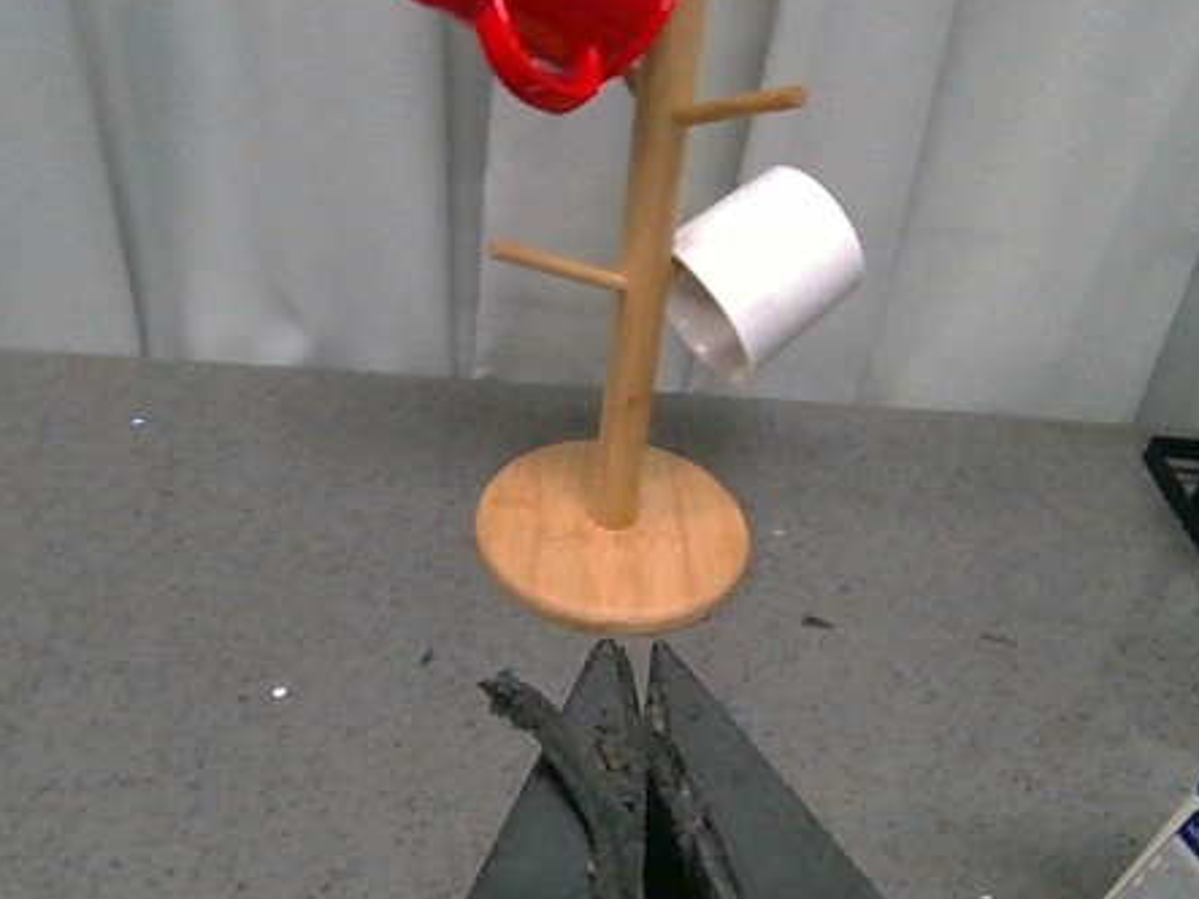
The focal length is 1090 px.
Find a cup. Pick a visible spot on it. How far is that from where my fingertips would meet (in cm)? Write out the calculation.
Where the fingertips would meet: pixel (626, 679), depth ~ 10.2 cm
Cup: pixel (770, 261), depth ~ 43.1 cm
Ahead = object depth - fingertip depth = 43.1 - 10.2 = 32.9 cm
Right of the fingertips ~ 9.1 cm
Down from the fingertips ~ -10.7 cm
Straight-line distance = sqrt(ahead**2 + right**2 + down**2) = sqrt(32.9**2 + 9.1**2 + (-10.7)**2) = 35.8 cm
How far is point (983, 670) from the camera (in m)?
0.467
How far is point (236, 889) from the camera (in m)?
0.365
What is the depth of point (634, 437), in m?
0.480
